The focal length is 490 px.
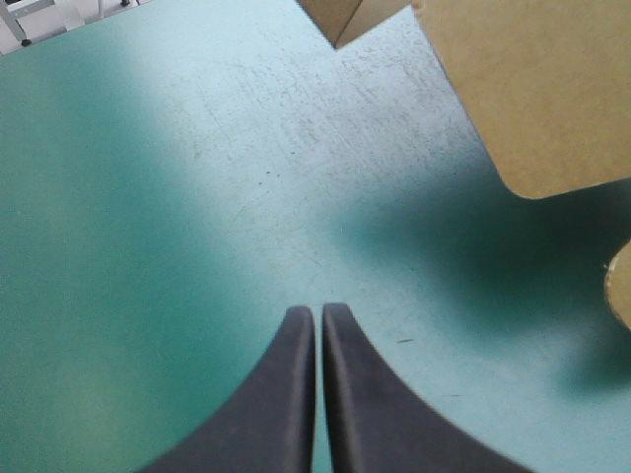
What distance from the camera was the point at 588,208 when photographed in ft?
1.109

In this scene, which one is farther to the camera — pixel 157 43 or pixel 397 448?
pixel 157 43

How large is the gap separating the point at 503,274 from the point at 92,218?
33.2 centimetres

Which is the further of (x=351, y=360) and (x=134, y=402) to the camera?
(x=134, y=402)

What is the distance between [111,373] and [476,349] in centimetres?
23.0

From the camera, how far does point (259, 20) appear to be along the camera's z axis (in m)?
0.607

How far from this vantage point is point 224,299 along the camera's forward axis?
343mm

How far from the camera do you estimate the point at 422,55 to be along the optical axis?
0.494m

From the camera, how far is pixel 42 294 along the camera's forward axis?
1.235ft

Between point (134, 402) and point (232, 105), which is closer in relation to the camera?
point (134, 402)

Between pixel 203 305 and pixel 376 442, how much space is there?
0.293 m

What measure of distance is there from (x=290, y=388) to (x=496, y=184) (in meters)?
0.323

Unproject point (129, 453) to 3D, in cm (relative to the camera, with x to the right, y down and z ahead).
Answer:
(-10.5, 14.0, 28.4)

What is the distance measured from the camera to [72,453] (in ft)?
0.954

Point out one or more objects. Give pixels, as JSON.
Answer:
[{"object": "lid", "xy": [532, 89]}]

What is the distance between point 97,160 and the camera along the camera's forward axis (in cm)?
47.8

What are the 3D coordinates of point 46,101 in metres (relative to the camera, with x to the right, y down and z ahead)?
(-0.306, -0.128, 0.570)

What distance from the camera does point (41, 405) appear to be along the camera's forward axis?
0.315 m
